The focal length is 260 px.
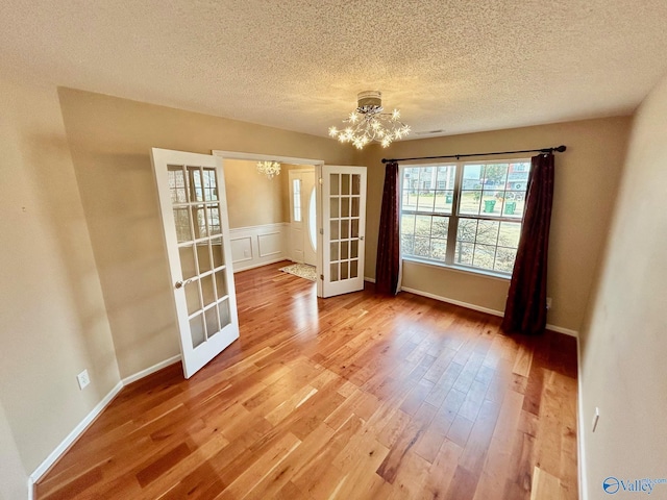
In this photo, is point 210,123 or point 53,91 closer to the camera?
point 53,91

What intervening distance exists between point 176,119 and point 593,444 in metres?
3.61

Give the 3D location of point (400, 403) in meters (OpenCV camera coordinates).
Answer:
(0.52, 1.20, 2.06)

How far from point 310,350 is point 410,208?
252cm

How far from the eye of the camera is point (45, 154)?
1.65 metres

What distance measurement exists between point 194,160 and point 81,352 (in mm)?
1619

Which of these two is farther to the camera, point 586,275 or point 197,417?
point 586,275

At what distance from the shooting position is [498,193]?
3.22 m

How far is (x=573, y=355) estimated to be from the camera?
2.61m

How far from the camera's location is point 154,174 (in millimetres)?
1889

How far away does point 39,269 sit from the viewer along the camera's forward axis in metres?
1.57

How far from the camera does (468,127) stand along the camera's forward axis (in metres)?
2.94

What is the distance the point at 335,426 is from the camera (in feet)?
6.08

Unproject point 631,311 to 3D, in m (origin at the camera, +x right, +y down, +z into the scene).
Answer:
(1.51, 0.32, 1.34)

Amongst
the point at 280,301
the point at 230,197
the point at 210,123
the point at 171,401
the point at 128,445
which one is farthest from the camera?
the point at 230,197

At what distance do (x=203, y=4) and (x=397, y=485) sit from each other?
2.43 metres

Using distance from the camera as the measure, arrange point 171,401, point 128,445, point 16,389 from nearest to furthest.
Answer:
1. point 16,389
2. point 128,445
3. point 171,401

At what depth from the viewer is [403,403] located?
2061 millimetres

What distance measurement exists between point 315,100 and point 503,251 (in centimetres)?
286

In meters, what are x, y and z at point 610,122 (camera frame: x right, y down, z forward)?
(2.55, -1.18, 2.43)

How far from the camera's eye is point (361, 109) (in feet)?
6.08

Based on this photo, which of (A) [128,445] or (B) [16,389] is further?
(A) [128,445]

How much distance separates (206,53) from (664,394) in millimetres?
2287
